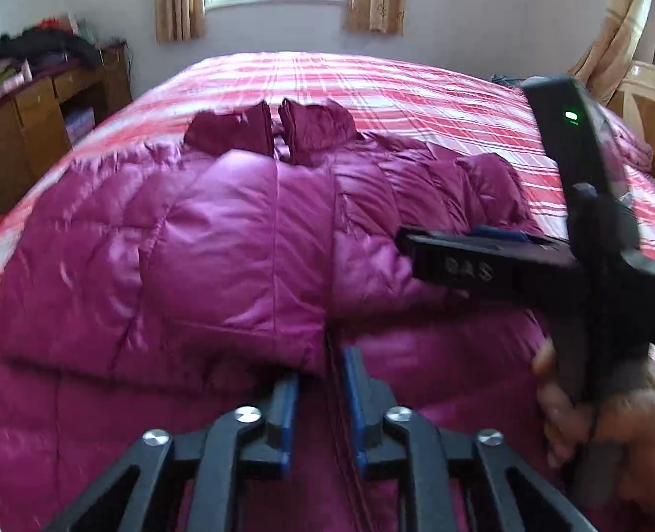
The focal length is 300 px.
how about the point at [369, 100], is it farther than 300 mm from the camera Answer: yes
how about the point at [232, 383], is it farther than 62 mm from the camera Answer: yes
how about the point at [153, 258], is it farther than 40 mm from the camera Answer: yes
how about the point at [224, 234], is it farther than 60 mm from the camera Answer: yes
